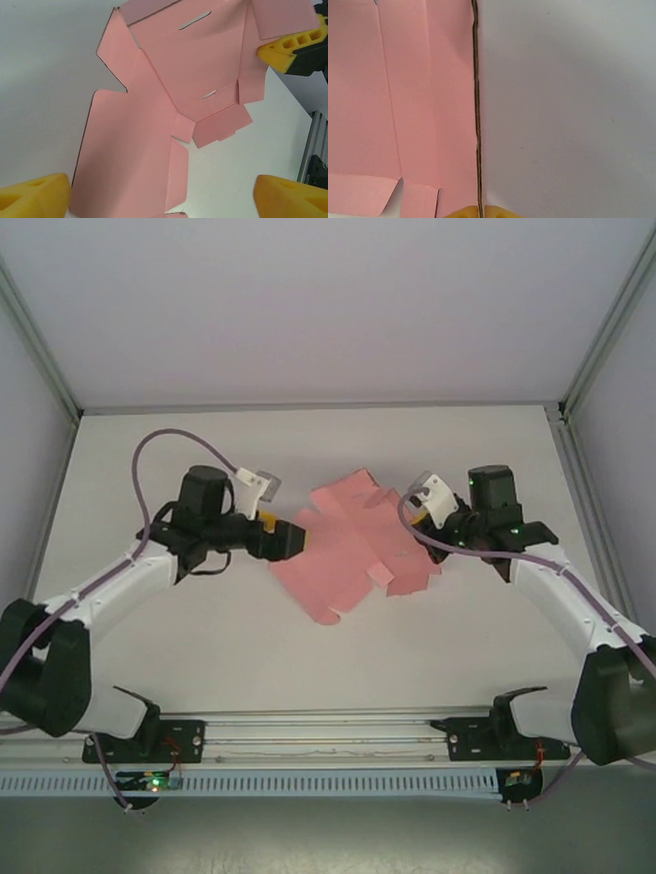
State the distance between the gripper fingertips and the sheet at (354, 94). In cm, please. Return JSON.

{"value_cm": 15.5}

